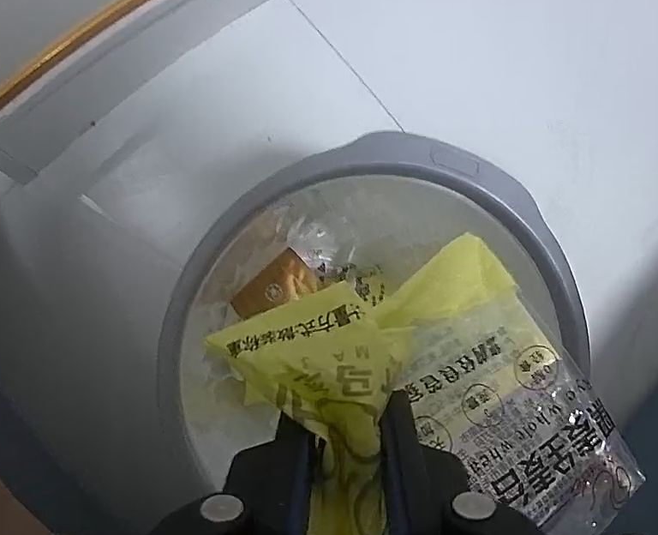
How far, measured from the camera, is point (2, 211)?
1.328ft

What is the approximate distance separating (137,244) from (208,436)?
0.844 ft

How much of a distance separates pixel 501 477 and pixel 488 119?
0.43m

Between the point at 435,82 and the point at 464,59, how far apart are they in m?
0.04

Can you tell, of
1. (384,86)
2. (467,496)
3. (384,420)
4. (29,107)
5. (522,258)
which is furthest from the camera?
(384,86)

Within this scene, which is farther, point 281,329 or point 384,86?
point 384,86

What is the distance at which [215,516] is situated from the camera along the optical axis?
0.07 meters

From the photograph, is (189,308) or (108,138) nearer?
(189,308)

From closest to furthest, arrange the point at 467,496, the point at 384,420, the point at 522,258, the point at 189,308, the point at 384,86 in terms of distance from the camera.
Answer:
the point at 467,496 < the point at 384,420 < the point at 189,308 < the point at 522,258 < the point at 384,86

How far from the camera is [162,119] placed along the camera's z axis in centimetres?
43.3

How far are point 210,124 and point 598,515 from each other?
41.5cm

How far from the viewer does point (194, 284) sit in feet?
0.69

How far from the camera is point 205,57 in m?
0.44

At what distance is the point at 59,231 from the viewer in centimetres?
41.4

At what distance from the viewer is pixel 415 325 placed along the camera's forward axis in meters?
0.12

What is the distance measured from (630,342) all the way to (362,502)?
1.597 ft

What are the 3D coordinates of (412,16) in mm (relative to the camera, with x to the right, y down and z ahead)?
(81, -246, 473)

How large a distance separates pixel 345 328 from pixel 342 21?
0.43 metres

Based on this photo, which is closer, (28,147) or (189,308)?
(189,308)

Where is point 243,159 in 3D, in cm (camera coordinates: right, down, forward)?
(-7.3, -9.3, 44.3)

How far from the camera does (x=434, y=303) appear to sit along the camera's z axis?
127mm

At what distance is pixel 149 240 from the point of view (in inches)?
16.82

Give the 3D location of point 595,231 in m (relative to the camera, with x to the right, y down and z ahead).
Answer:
(0.269, -0.038, 0.486)
